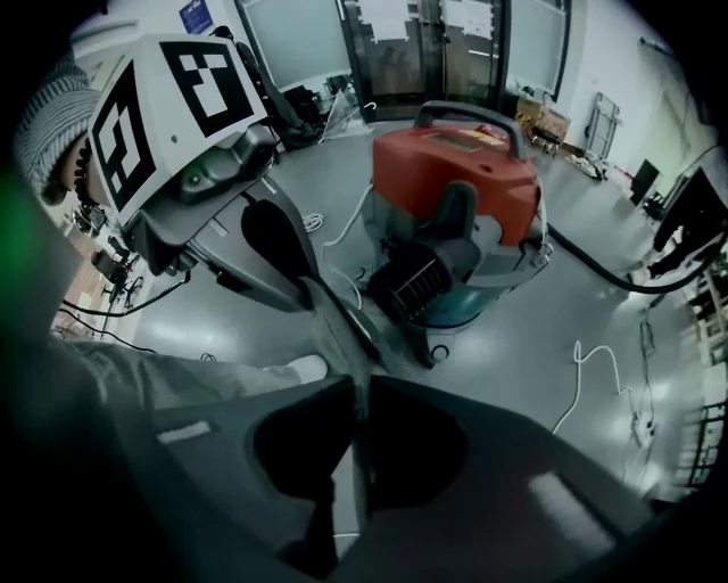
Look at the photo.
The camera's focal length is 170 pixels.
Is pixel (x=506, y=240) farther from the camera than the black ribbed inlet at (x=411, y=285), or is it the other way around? Pixel (x=506, y=240)
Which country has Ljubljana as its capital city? Slovenia
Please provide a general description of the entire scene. The photo is a wide, fisheye view of an indoor room with a smooth grey floor, on which stands a machine with a red top and a carrying handle. A partly visible person is at the left, beside a dark device bearing white panels with black-and-white square markers. Cables lie on the floor, and doors, boxes and other equipment are visible in the background.
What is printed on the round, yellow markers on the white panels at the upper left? The markers are square and black-and-white, not round and yellow.
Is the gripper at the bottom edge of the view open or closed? The gripper appears to be closed, with its jaws meeting near the centre.
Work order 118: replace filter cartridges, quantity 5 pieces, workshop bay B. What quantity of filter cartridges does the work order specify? 5 pieces
